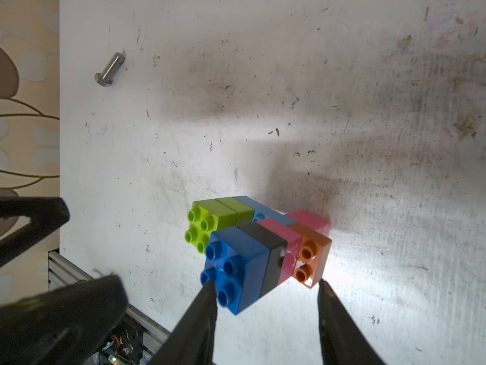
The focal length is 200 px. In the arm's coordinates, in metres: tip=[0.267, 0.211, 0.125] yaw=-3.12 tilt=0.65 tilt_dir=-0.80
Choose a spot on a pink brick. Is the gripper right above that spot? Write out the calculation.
Pink brick: pixel (293, 238)
Spot straight below the gripper: (305, 252)
Offset right in the image ≈ -0.007 m
Offset up in the image ≈ 0.011 m
Image right, in the arm's axes = (cos(yaw), sin(yaw)) = (cos(-3.12), sin(-3.12)) = (-1.000, -0.022)
Image up, in the arm's axes = (-sin(yaw), cos(yaw)) = (0.022, -1.000)
Move = offset right × image right + offset up × image up = -0.007 × (-1.000, -0.022) + 0.011 × (0.022, -1.000) = (0.007, -0.011) m
New position = tip + move = (0.267, 0.211) + (0.007, -0.011) = (0.274, 0.200) m
Distance to move = √(0.007² + (-0.011)²) = 0.013 m
Lined up (within 0.02 m)? 0.013 < 0.02, so yes
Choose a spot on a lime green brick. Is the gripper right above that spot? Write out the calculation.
Lime green brick: pixel (210, 217)
Spot straight below the gripper: (305, 252)
Offset right in the image ≈ -0.073 m
Offset up in the image ≈ 0.022 m
Image right, in the arm's axes = (cos(yaw), sin(yaw)) = (cos(-3.12), sin(-3.12)) = (-1.000, -0.022)
Image up, in the arm's axes = (-sin(yaw), cos(yaw)) = (0.022, -1.000)
Move = offset right × image right + offset up × image up = -0.073 × (-1.000, -0.022) + 0.022 × (0.022, -1.000) = (0.073, -0.020) m
New position = tip + move = (0.267, 0.211) + (0.073, -0.020) = (0.340, 0.191) m
Distance to move = √(0.073² + (-0.020)²) = 0.076 m
Lined up (within 0.02 m)? 0.076 ≥ 0.02, so no
